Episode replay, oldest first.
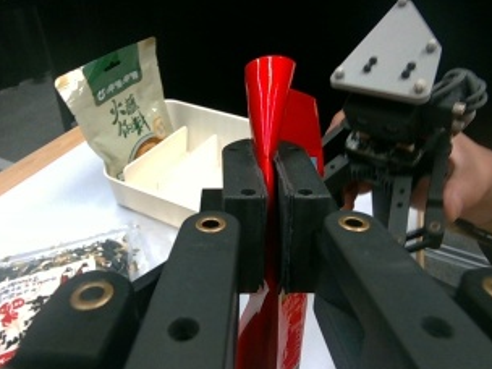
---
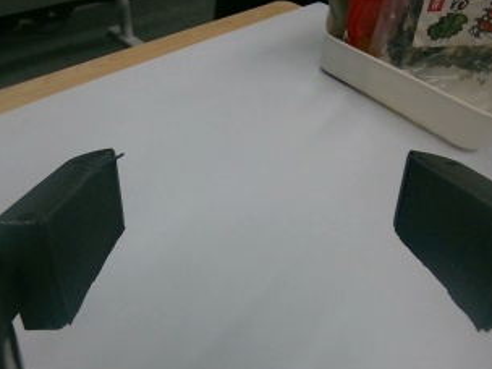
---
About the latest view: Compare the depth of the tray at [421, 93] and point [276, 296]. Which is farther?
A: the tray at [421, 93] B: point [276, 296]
A
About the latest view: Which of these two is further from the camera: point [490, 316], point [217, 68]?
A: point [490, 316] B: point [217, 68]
B
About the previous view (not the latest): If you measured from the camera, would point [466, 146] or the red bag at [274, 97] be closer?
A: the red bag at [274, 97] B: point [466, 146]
A
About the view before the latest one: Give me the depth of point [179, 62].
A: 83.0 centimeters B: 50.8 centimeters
A
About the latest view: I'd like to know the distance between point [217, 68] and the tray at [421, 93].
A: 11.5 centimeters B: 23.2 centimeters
B
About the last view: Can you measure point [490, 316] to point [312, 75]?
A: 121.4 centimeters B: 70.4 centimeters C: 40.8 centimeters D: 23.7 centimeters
C
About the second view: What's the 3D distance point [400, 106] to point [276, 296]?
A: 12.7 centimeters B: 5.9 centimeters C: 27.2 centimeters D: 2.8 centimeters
C
